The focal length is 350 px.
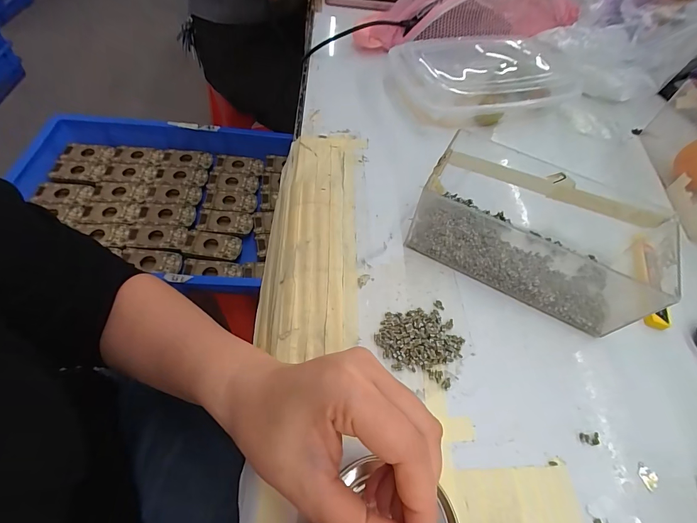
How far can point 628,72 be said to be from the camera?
1.472 feet

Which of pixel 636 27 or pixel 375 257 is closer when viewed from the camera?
pixel 375 257

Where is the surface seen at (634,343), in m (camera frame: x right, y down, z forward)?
(0.231, 0.067, 0.293)

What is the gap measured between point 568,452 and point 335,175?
0.292 metres

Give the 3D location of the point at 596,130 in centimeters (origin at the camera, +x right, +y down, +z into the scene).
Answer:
(31.0, -16.5, 45.2)

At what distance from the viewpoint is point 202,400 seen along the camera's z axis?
0.204 meters

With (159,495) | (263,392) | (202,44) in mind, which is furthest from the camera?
(202,44)

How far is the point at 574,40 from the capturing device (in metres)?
0.448

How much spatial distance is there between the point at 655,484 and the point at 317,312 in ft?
0.816

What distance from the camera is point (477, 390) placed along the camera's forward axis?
258 millimetres

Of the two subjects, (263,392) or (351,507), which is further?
(263,392)

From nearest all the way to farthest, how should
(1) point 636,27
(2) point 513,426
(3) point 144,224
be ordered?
(2) point 513,426 → (1) point 636,27 → (3) point 144,224

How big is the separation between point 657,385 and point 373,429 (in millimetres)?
261

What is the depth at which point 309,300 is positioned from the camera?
0.888ft

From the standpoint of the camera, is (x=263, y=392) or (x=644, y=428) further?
(x=644, y=428)

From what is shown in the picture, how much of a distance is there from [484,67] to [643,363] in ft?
1.156

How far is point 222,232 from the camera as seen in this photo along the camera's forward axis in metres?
0.635

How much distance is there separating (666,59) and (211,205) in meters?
0.695

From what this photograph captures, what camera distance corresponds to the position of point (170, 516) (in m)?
0.286

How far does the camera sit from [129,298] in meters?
0.287

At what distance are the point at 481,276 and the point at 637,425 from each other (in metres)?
0.147

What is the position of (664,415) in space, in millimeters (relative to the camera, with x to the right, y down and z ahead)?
(230, 112, 265)

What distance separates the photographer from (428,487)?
0.479 ft
